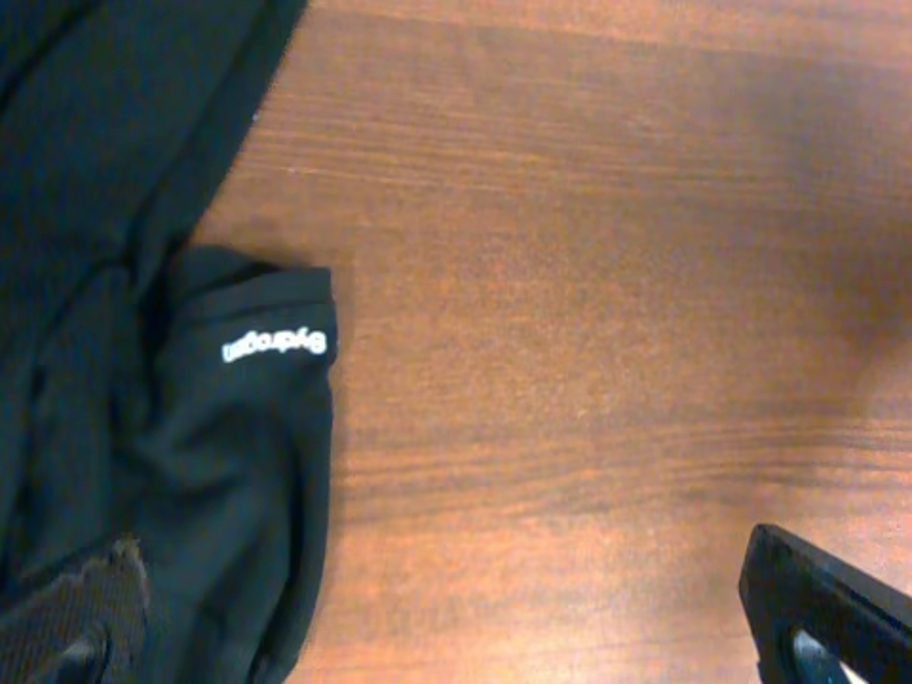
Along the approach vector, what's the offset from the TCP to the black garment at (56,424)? 133 millimeters along the approach axis.
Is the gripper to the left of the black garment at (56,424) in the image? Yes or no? No
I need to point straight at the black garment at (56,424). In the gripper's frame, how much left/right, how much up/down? You'd move 155 millimeters to the left and 64 millimeters down.
